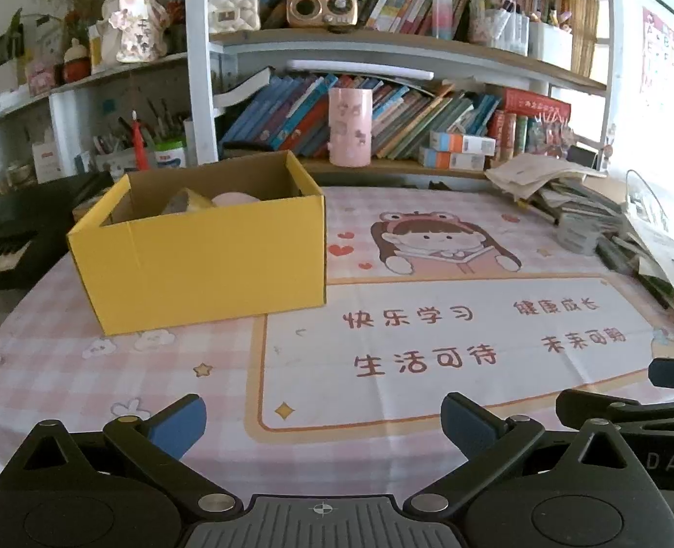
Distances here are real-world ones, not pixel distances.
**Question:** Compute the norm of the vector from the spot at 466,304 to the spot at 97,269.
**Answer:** Around 14.6 inches.

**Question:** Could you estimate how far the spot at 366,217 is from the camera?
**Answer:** Depth: 22.9 inches.

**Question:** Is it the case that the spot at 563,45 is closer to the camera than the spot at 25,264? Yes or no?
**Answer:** No

